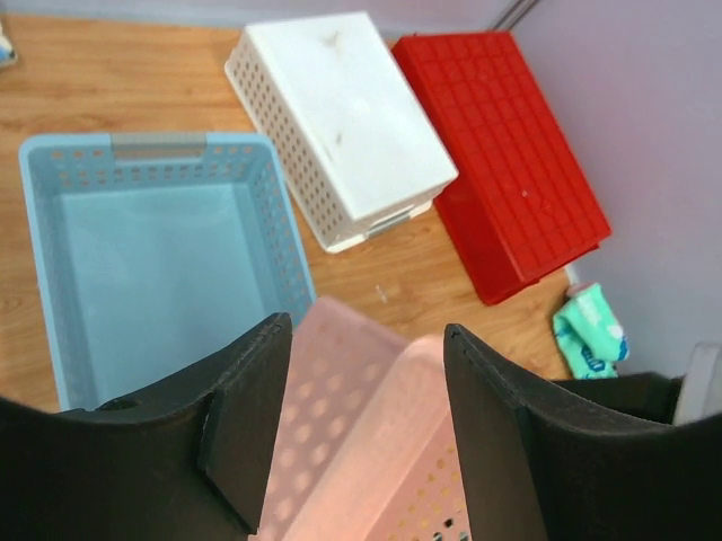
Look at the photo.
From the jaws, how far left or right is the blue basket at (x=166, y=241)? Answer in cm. left 21.3 cm
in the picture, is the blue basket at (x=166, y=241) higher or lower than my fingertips higher
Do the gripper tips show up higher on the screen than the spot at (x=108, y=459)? yes
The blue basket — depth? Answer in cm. 45.4 cm
